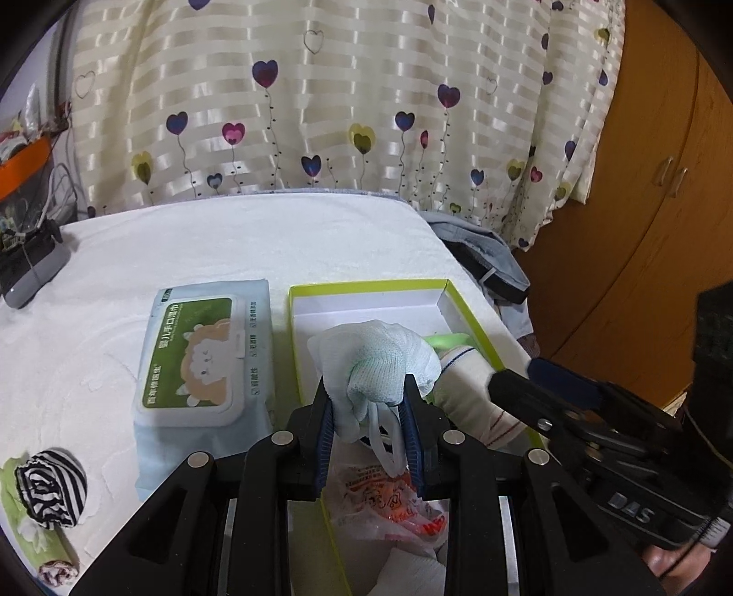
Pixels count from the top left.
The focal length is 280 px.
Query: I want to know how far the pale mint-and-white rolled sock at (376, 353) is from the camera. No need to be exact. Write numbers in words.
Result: one hundred eleven millimetres
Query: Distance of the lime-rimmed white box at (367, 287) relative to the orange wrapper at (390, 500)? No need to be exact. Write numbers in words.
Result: one hundred seventy-one millimetres
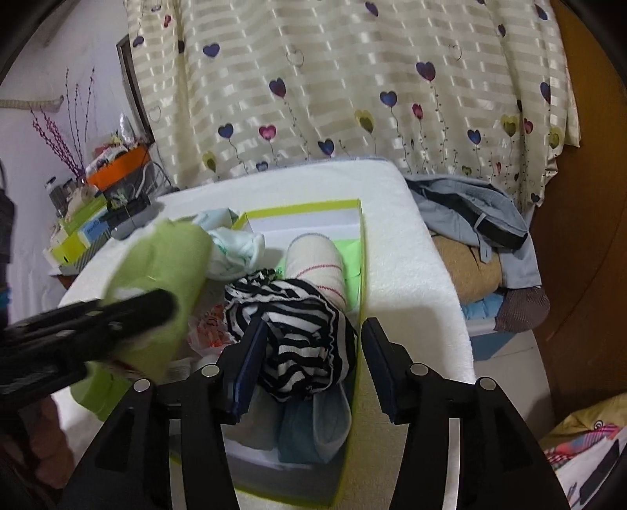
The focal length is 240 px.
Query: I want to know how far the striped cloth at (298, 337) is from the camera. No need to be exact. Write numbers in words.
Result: one hundred twenty-one millimetres
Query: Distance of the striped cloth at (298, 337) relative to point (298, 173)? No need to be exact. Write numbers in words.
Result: four hundred three millimetres
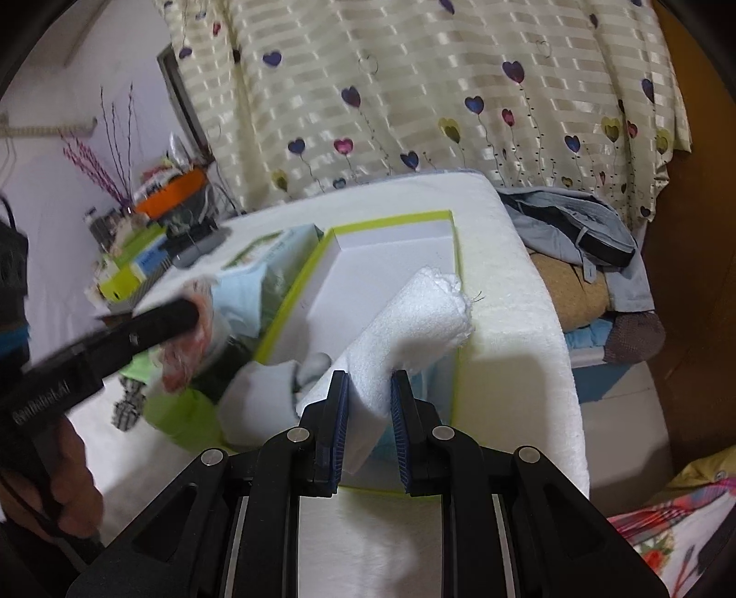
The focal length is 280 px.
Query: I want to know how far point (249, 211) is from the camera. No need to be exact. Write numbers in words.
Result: seven hundred eighteen millimetres
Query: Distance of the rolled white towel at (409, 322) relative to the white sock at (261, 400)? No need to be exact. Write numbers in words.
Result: one hundred four millimetres
